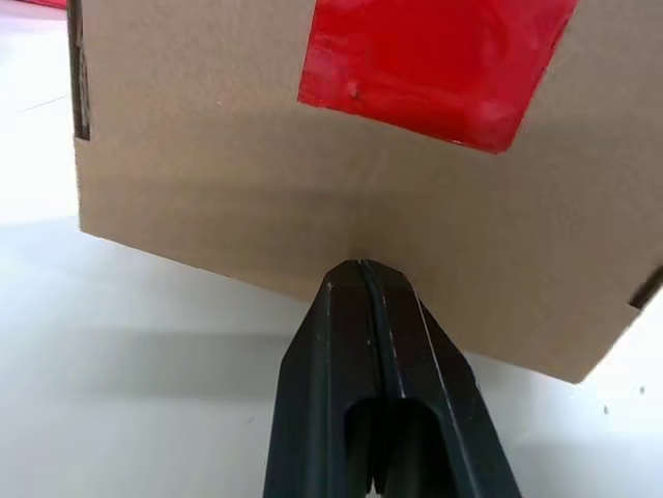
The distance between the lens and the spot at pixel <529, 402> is 111 mm.
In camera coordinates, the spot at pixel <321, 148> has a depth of 85 mm.
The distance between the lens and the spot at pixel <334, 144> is 84 mm.
